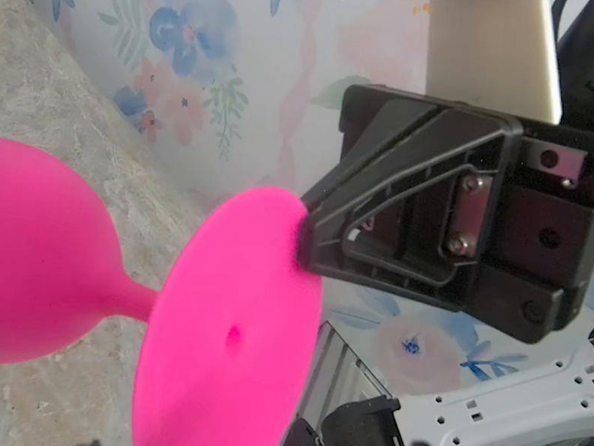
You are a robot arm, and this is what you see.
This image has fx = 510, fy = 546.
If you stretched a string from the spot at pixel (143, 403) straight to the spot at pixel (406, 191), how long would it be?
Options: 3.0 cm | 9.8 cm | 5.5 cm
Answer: 9.8 cm
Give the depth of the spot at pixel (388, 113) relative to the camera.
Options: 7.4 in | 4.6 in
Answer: 7.4 in
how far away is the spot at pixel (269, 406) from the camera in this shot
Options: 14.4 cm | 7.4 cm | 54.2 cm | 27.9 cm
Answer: 14.4 cm
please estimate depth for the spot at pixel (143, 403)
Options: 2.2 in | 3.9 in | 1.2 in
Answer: 3.9 in
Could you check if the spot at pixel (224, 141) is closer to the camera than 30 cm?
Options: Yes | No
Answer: No
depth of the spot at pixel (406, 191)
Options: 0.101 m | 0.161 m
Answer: 0.161 m
